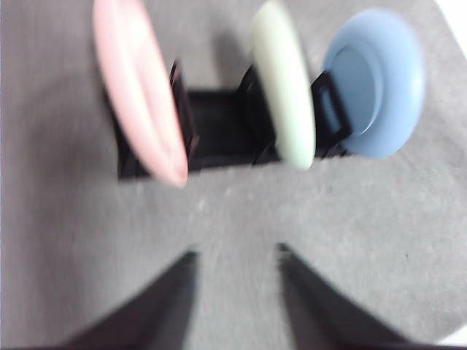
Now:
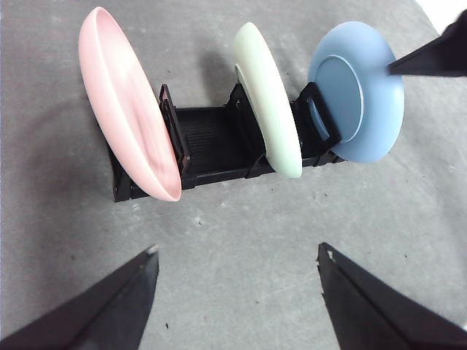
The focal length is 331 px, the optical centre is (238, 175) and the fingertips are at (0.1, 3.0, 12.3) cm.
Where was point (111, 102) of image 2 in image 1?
[124, 71]
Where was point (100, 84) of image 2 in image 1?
[114, 51]
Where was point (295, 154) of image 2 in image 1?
[307, 143]
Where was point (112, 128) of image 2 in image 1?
[123, 100]
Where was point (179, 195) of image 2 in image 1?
[185, 177]
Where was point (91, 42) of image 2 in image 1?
[107, 6]
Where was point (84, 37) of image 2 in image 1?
[99, 2]
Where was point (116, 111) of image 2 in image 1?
[129, 81]
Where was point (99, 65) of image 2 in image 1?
[114, 31]
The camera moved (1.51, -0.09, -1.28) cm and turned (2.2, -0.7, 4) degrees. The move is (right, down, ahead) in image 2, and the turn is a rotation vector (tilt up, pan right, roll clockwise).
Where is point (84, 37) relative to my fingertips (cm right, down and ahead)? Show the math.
Same point in image 1: (99, 2)
Lens distortion: small, but the parallax is too slight for a reliable depth
Depth by eye ~ 26.5 cm
Right of the camera = (x - centre x) * depth / focal length = (84 - 238) * 26.5 / 331 = -12.3 cm
Down from the camera = (y - centre y) * depth / focal length = (37 - 175) * 26.5 / 331 = -11.0 cm
Offset = (right, down, depth) - fingertips = (-12.3, -11.0, 26.5) - (0.1, 3.0, 12.3) = (-12.4, -14.0, 14.2) cm
Is that point where the fingertips would close? no
